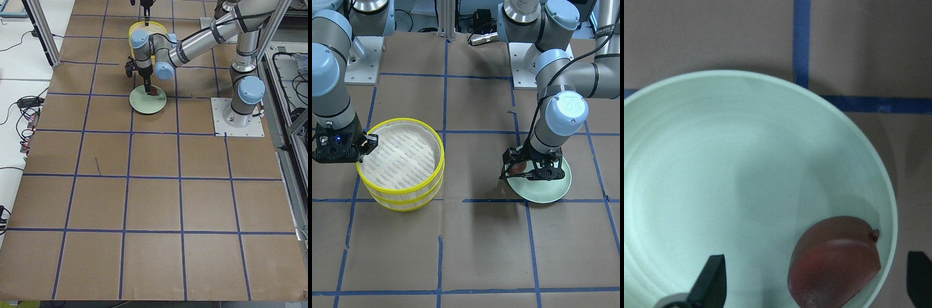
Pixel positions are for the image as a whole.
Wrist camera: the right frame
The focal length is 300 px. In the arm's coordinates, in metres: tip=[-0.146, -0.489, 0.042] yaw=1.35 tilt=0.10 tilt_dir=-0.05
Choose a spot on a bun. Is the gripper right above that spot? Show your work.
Bun: at (835, 262)
Spot straight below the gripper: (812, 247)
Offset right in the image ≈ 0.014 m
Offset up in the image ≈ -0.006 m
Image right, in the arm's axes = (cos(yaw), sin(yaw)) = (cos(1.35), sin(1.35)) = (0.219, 0.976)
Image up, in the arm's axes = (-sin(yaw), cos(yaw)) = (-0.976, 0.219)
Move = offset right × image right + offset up × image up = 0.014 × (0.219, 0.976) + (-0.006) × (-0.976, 0.219) = (0.009, 0.012) m
New position = tip + move = (-0.146, -0.489) + (0.009, 0.012) = (-0.137, -0.477) m
Length of the move = √(0.009² + 0.012²) = 0.015 m
Lined up (within 0.02 m)? 0.015 < 0.02, so yes
